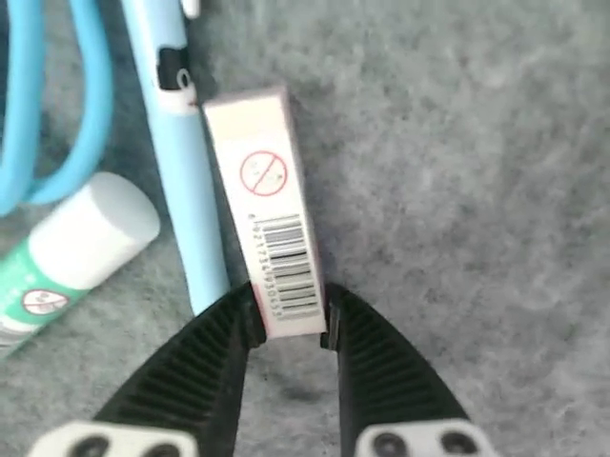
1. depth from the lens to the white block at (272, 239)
9.9 cm or so.
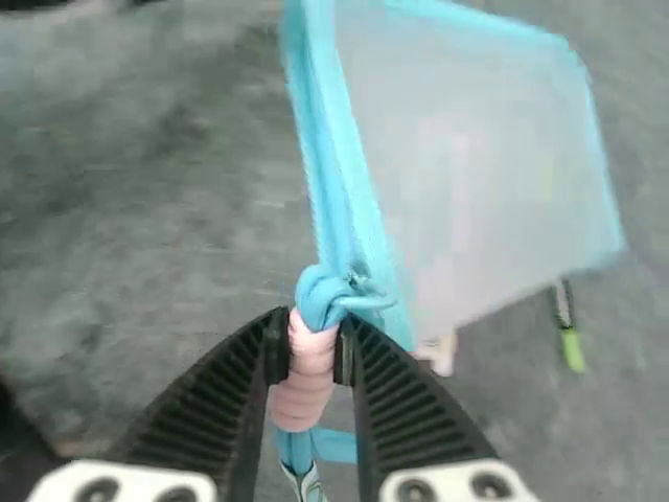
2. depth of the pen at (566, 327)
30.3 cm or so.
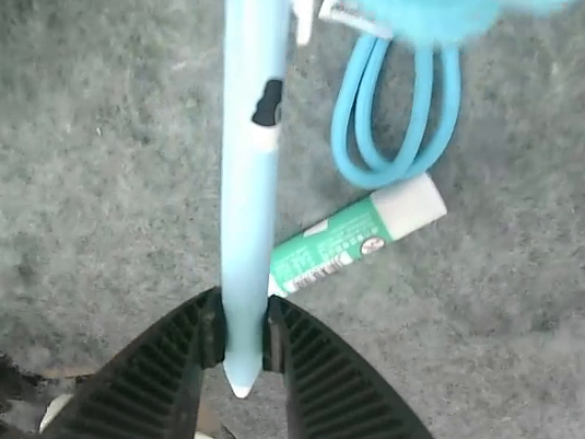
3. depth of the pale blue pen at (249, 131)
9.7 cm or so.
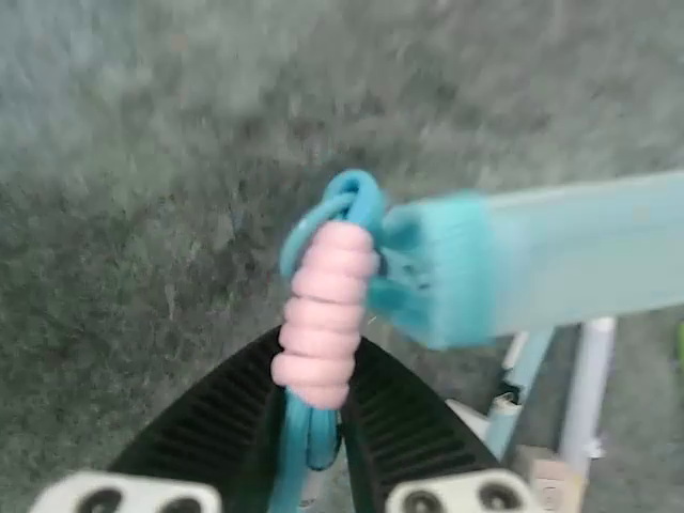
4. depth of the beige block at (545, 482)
19.7 cm or so.
